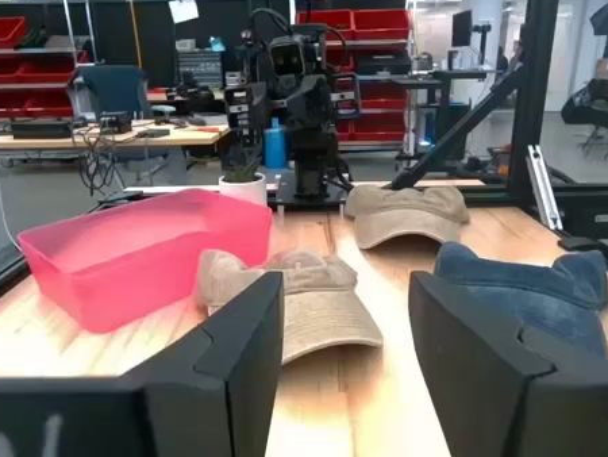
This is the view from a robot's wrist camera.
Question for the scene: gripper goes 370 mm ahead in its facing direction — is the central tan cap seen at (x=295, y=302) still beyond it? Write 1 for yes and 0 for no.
0

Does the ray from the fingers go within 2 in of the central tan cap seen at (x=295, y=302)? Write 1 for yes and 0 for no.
0

